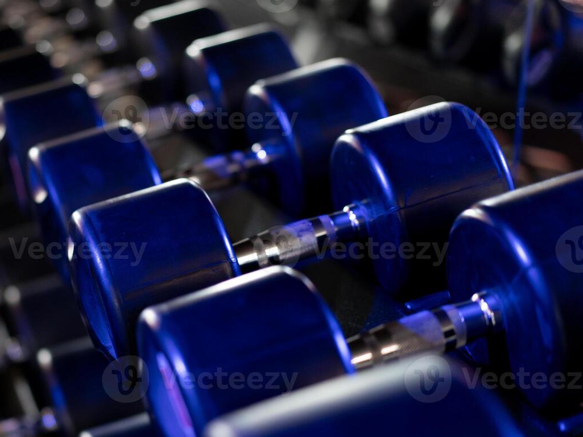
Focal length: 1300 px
Comparing how far the blue dumbbell at pixel column 364, row 193 and the spot at column 323, row 359 are from the camera, the nearer is the spot at column 323, row 359.
In the real scene, the spot at column 501, row 254 and the blue dumbbell at pixel column 364, row 193 are separated by 6.2 inches, point to point.
The knurled metal grip at pixel column 423, row 333 sits 35.6 inches from the camera.
From the viewpoint of this photo, the spot at column 489, row 350 is 36.5 inches away.
The range from the camera to the spot at column 128, row 290 is 36.6 inches.
The spot at column 501, row 254 appears at a camera distance of 34.2 inches.
